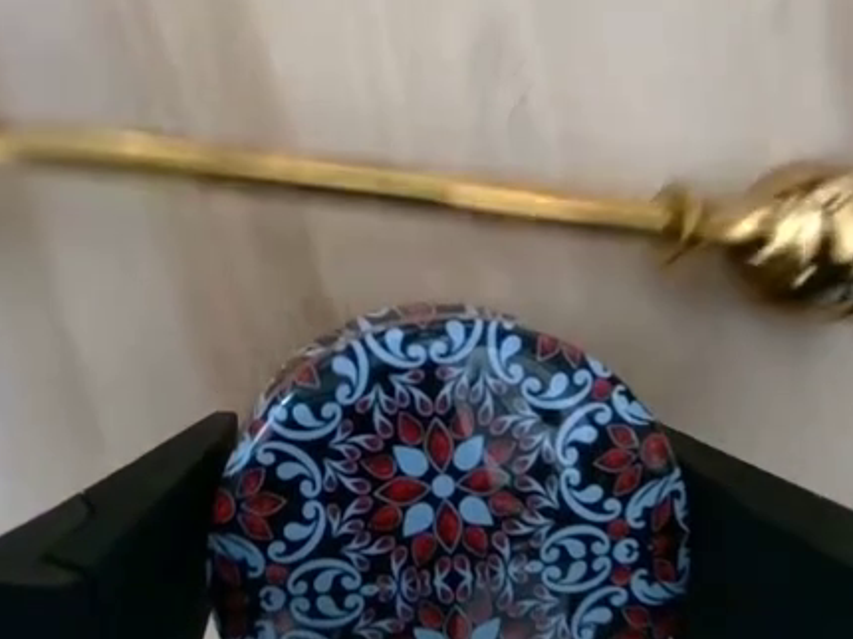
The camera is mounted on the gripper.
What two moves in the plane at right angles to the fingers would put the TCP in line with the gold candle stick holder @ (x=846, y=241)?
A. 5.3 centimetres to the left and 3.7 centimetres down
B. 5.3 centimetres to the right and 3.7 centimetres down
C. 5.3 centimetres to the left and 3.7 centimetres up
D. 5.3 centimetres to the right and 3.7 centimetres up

D

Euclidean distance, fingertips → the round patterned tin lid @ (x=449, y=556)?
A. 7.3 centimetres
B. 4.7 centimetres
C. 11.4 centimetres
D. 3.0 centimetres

D

